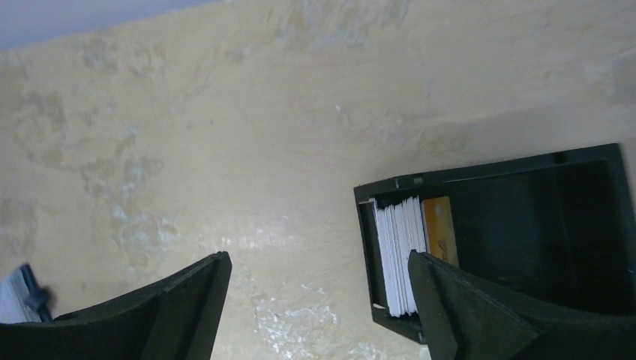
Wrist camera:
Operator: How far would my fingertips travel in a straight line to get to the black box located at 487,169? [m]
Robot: Roughly 0.143 m.
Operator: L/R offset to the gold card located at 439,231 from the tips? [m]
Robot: Right by 0.097 m.
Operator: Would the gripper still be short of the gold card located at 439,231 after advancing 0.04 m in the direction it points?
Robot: Yes.
